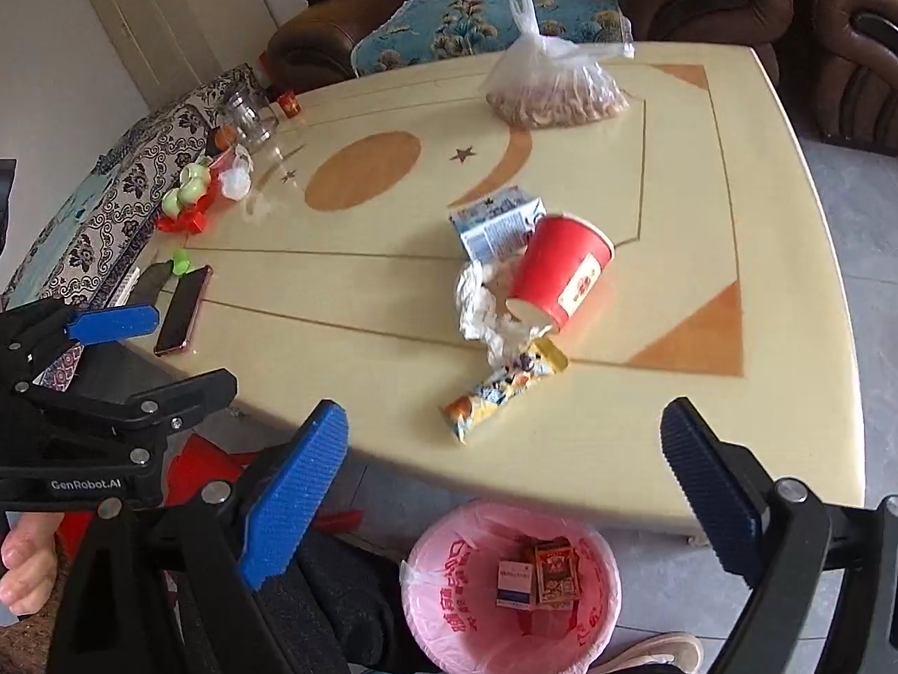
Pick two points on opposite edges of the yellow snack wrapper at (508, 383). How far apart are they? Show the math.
Actual size ≈ 10.5 cm
Edge pixels: (449, 427), (558, 348)
Size in pixels = √((558 - 449)² + (427 - 348)²) = 135 px
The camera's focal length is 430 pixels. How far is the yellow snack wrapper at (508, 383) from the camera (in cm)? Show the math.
Depth = focal length · actual size / size in pixels = 430 · 10.5 / 135 = 33.4 cm
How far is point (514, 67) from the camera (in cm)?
54.6
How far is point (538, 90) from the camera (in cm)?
54.4
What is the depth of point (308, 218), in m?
0.588
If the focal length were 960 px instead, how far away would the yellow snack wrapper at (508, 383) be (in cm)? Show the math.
Depth = focal length · actual size / size in pixels = 960 · 10.5 / 135 = 74.7 cm
